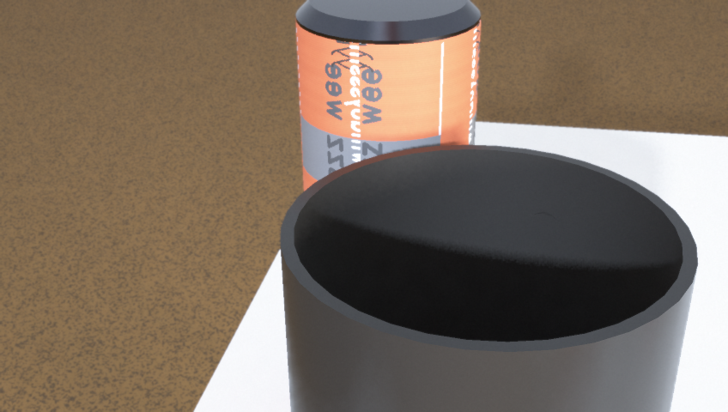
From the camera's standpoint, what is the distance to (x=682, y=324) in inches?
7.23

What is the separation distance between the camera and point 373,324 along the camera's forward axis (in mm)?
169

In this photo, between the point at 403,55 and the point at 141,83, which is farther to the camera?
the point at 141,83

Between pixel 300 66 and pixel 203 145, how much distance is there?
3.356 ft

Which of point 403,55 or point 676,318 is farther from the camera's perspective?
point 403,55

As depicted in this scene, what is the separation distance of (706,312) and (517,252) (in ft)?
0.46

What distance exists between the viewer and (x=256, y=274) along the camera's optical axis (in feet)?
3.15

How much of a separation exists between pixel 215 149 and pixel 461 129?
1.02 metres

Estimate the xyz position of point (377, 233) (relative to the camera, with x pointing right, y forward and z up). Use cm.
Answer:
(0.4, 24.2, -0.7)

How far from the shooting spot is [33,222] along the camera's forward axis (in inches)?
41.98

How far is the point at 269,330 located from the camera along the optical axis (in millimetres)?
344

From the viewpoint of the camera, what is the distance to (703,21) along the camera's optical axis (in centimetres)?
176.0

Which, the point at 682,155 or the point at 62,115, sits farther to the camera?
the point at 62,115

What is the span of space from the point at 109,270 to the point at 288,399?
0.71m

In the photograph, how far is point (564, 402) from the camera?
0.17 m

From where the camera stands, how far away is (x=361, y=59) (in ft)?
0.79

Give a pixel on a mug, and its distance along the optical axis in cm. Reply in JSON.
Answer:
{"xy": [483, 281], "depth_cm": 25.7}

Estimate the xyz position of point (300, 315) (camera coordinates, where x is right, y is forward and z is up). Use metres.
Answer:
(-0.013, 0.186, -0.023)
